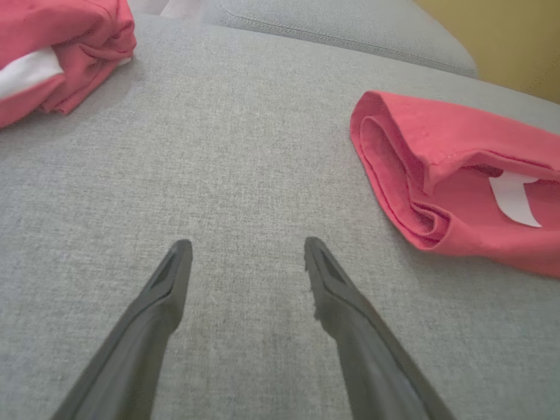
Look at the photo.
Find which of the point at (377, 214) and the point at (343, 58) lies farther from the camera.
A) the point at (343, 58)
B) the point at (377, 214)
A

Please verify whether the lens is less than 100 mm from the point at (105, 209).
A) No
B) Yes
A

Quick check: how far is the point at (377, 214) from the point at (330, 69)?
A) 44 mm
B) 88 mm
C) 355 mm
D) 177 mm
D

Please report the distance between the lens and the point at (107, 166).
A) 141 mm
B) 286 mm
A

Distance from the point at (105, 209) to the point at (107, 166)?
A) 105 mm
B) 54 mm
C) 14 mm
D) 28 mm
D

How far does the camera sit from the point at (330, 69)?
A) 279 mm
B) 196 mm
A

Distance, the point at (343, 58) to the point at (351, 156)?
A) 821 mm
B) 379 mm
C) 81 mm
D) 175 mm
D

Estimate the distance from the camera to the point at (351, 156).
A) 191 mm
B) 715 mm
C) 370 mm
A

